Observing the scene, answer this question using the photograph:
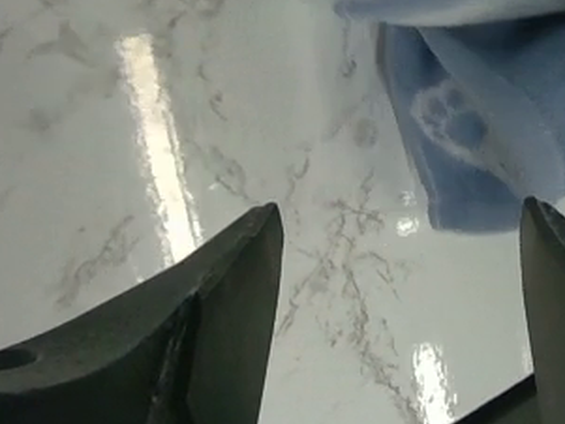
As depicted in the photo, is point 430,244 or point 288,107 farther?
point 430,244

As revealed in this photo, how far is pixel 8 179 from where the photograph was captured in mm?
263

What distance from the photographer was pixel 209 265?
0.110 meters

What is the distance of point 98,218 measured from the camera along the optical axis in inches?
11.04

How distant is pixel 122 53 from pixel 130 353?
8.15 inches

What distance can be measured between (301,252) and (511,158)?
103 mm

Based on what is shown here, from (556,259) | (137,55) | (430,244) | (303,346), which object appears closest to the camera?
(556,259)

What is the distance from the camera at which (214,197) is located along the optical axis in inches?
11.80

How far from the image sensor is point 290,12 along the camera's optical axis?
29.6cm

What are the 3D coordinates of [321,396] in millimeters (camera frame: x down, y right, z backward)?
(84, 19, -348)

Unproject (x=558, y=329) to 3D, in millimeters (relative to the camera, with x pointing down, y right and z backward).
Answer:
(18, 41, -108)

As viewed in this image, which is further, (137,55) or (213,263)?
(137,55)

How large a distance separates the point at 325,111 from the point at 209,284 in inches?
8.68

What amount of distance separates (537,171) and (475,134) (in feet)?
0.105

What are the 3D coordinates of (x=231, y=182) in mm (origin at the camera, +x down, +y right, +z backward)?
(-12, -20, -302)

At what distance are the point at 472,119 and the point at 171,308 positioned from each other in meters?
0.206

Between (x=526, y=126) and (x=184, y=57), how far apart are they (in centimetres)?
12.9

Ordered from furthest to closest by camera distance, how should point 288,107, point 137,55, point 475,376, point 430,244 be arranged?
1. point 475,376
2. point 430,244
3. point 288,107
4. point 137,55

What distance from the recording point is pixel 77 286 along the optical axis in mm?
283

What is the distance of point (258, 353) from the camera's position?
0.130m

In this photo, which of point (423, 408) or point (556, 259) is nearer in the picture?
point (556, 259)

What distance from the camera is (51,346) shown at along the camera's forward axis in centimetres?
8.5

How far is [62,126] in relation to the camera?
0.877 feet
